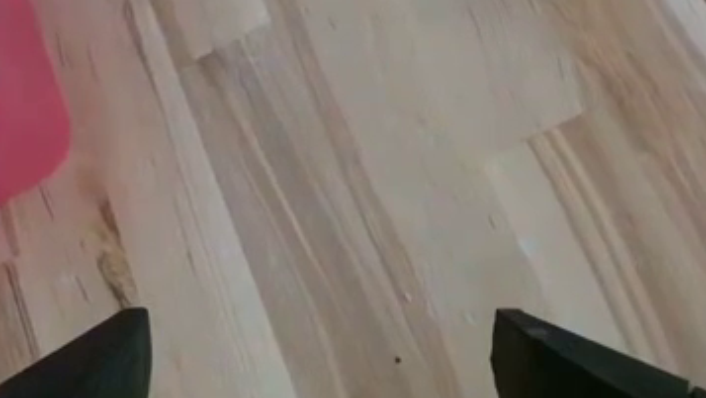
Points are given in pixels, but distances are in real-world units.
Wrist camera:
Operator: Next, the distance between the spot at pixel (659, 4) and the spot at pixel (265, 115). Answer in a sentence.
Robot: It's about 13.9 cm.
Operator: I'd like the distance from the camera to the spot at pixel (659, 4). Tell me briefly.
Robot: Around 23.0 cm.
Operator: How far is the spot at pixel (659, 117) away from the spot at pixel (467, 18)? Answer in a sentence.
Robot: It's about 7.2 cm.
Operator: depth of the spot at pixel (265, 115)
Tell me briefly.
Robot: Somewhere near 24.4 cm.
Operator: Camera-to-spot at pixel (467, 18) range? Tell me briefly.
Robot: 24.0 cm.
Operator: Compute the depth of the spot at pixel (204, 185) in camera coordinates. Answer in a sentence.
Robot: It's 24.0 cm away.
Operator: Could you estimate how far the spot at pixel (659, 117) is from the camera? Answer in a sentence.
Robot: It's roughly 22.0 cm from the lens.
